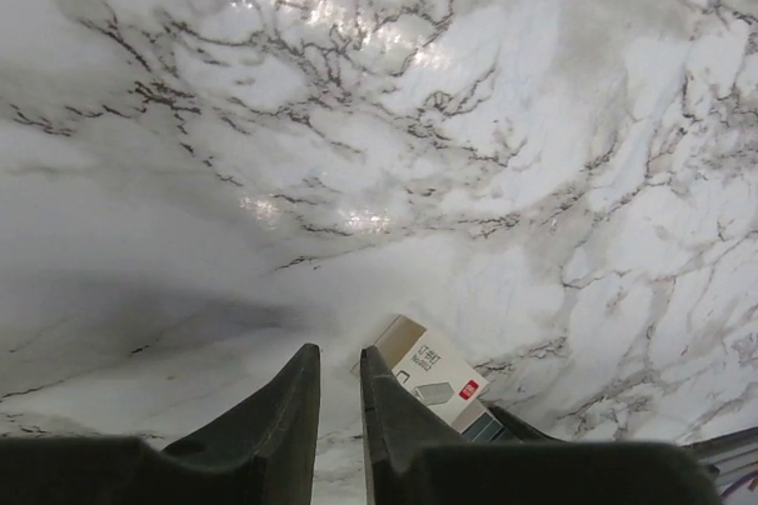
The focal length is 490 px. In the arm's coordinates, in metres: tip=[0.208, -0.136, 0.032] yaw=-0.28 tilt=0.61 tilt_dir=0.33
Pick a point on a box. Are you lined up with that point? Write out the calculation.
Box: pixel (434, 375)
Spot straight below the gripper: (308, 319)
Gap right in the picture ~ 0.044 m
Gap up in the picture ~ -0.031 m
Picture right, in the arm's axes = (cos(yaw), sin(yaw)) = (cos(-0.28), sin(-0.28)) = (0.961, -0.276)
Picture up, in the arm's axes = (-sin(yaw), cos(yaw)) = (0.276, 0.961)
Move = gap right * picture right + gap up * picture up = 0.044 * (0.961, -0.276) + (-0.031) * (0.276, 0.961) = (0.034, -0.042) m
New position = tip + move = (0.208, -0.136) + (0.034, -0.042) = (0.242, -0.178) m
Length of the move = sqrt(0.034**2 + (-0.042)**2) = 0.054 m
Lined up (within 0.02 m)? 0.054 >= 0.02, so no
